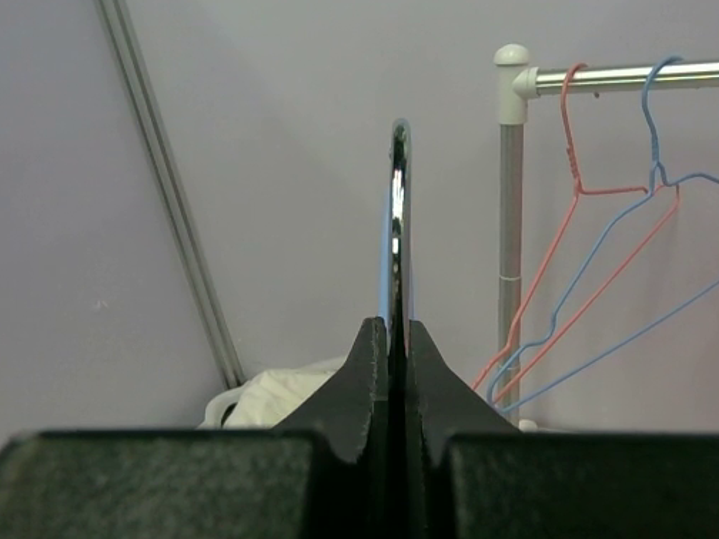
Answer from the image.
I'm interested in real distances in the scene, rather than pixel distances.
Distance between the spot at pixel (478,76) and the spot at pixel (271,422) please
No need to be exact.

528 mm.

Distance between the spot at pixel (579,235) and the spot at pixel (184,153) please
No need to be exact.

640 mm.

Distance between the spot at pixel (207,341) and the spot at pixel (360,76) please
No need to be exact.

603 mm.

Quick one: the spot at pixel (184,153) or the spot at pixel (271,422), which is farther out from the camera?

The spot at pixel (184,153).

